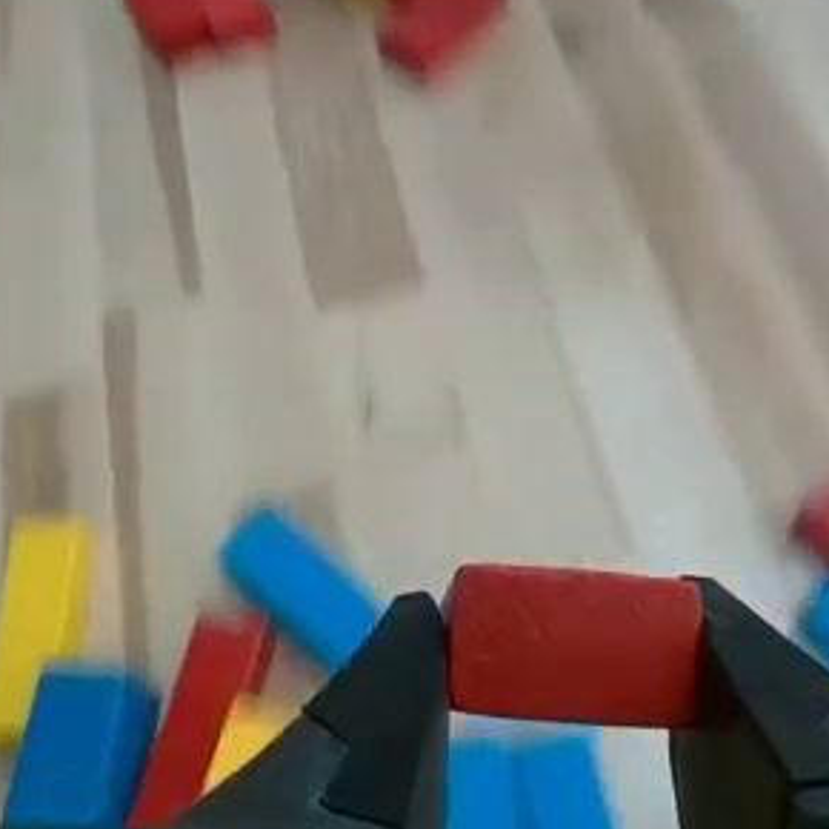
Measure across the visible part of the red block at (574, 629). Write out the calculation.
Actual span ≈ 1.5 cm
Endpoints: (566, 722), (580, 569)
Span in the image = √((580 - 566)² + (722 - 569)²) = 154 px
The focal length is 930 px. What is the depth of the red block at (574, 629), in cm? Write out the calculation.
Depth = focal length × actual span / span in the image = 930 × 1.5 / 154 = 9.1 cm
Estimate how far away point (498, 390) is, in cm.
34.5
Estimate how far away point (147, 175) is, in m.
0.416
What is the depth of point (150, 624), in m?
0.320
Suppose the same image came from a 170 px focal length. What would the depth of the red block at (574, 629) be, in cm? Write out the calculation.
Depth = focal length × actual span / span in the image = 170 × 1.5 / 154 = 1.7 cm
